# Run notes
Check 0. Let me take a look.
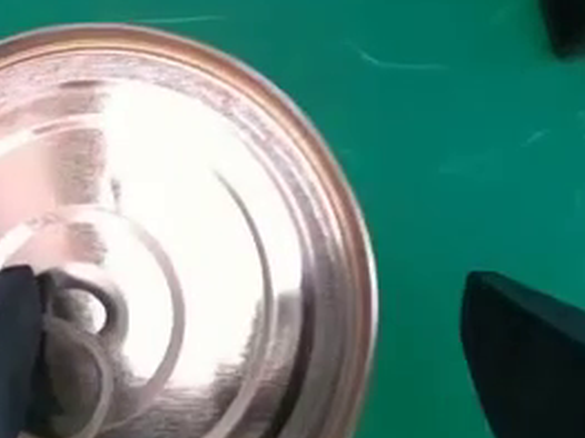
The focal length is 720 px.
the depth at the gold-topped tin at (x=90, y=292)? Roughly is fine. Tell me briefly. Estimated at 4 in.
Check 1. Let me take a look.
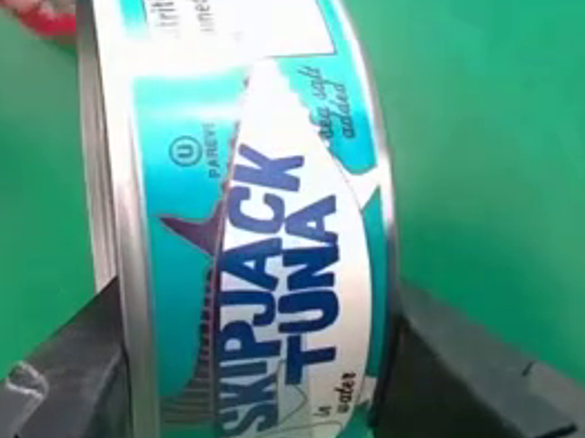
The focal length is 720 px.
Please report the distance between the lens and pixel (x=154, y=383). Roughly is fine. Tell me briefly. Maybe 3 in.
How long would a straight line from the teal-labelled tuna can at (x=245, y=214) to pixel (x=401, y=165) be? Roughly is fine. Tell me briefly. Estimated: 4 in.
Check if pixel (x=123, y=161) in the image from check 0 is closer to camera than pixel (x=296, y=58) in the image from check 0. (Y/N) Y
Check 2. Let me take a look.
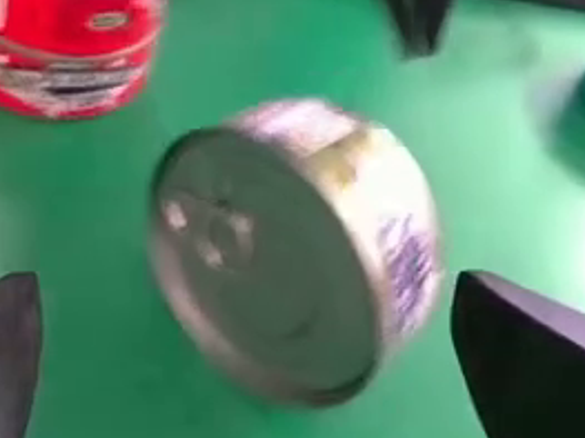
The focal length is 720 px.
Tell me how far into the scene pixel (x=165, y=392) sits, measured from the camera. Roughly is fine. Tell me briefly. Maybe 9 in.
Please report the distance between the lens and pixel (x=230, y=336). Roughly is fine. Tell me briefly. 9 in.
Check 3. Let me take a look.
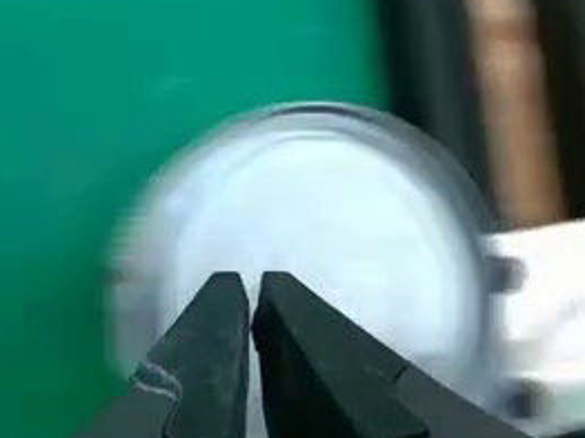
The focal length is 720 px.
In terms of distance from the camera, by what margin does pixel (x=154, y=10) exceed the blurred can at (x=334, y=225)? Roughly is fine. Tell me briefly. By about 2 in.
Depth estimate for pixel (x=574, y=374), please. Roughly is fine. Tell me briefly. Somewhere near 8 in.
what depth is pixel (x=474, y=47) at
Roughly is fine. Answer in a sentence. It's roughly 8 in from the lens.
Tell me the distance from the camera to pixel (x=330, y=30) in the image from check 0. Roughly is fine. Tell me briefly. Looks like 6 in.
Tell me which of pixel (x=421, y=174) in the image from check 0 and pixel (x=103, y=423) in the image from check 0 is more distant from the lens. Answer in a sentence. Pixel (x=421, y=174) in the image from check 0 sits farther back.
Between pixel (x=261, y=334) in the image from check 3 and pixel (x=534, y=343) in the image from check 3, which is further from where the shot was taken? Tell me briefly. Farther: pixel (x=534, y=343) in the image from check 3
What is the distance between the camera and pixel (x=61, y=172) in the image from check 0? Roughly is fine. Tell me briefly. Approximately 4 in.
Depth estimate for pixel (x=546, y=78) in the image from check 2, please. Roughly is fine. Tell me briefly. Roughly 16 in.
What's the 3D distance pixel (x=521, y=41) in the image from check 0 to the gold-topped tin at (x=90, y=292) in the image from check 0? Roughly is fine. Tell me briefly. Around 4 in.
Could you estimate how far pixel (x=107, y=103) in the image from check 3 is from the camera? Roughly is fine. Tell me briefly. Close to 7 in.
